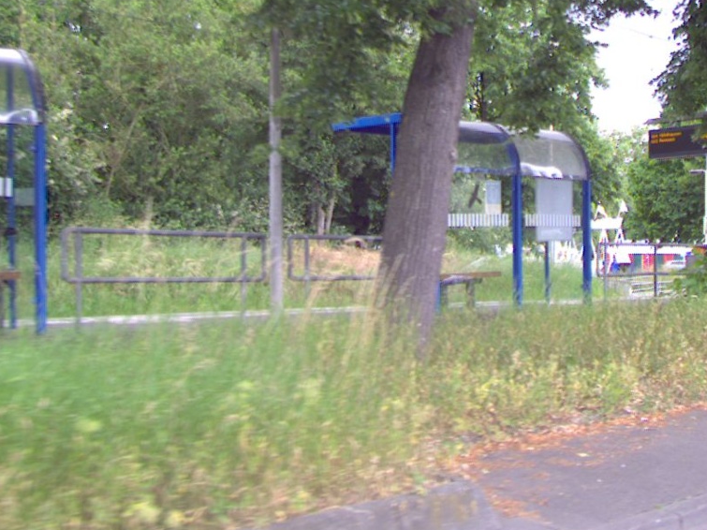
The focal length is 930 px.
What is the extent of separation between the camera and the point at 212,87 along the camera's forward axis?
75.4ft

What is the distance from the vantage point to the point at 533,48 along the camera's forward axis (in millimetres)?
8874

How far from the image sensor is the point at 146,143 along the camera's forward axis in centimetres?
2294

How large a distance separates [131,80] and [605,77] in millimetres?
19752

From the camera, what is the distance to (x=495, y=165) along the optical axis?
11.7 m

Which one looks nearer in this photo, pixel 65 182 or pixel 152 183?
pixel 65 182

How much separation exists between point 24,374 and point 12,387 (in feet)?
0.26

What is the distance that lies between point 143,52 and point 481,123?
12.2 metres

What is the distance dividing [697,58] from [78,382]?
8.71 meters

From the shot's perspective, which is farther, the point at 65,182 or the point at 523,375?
the point at 65,182

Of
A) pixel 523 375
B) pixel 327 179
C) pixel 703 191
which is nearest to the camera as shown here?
pixel 523 375

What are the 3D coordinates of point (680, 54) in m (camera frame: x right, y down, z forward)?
(4.41, -2.73, 12.40)

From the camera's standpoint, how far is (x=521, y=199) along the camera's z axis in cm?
1199

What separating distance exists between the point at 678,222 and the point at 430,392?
132 ft

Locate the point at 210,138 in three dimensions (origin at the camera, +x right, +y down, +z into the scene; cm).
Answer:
(-372, -320, 2424)

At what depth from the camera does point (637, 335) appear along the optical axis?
9254 millimetres

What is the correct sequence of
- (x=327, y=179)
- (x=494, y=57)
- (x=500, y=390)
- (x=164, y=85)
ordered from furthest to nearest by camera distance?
(x=327, y=179) > (x=164, y=85) > (x=494, y=57) > (x=500, y=390)

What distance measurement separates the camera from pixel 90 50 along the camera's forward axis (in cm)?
2433

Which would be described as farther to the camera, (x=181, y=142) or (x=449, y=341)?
(x=181, y=142)

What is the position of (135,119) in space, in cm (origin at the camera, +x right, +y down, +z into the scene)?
(-526, -340, 2256)

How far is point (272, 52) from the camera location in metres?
9.40

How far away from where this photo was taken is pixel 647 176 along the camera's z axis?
151 feet

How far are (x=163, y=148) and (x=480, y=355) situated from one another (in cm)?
1694
